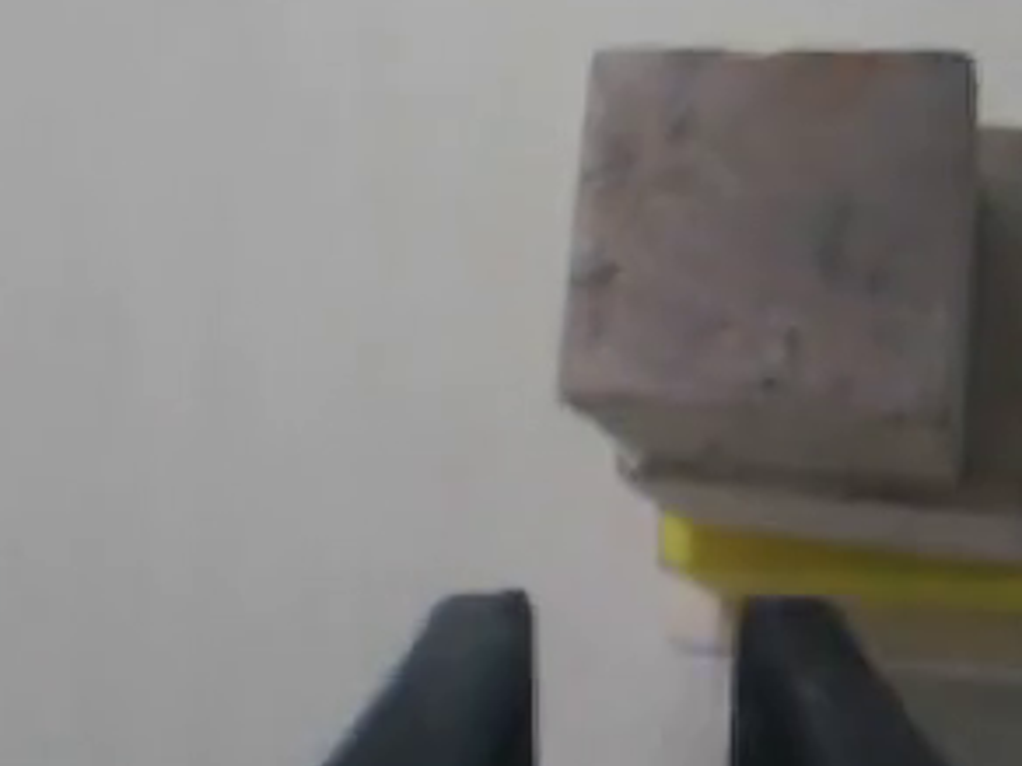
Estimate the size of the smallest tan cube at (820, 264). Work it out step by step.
Real span ≈ 3.8 cm
Edge pixels: (570, 250), (972, 273)
Span in the image = √((972 - 570)² + (273 - 250)²) = 403 px
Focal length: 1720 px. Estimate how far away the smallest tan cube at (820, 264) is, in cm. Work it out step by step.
Depth = focal length · real span / span in the image = 1720 · 3.8 / 403 = 16.2 cm
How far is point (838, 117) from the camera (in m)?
0.165
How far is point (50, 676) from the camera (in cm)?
40.7
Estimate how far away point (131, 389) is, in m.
0.422
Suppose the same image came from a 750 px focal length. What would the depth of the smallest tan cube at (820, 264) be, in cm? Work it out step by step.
Depth = focal length · real span / span in the image = 750 · 3.8 / 403 = 7.1 cm
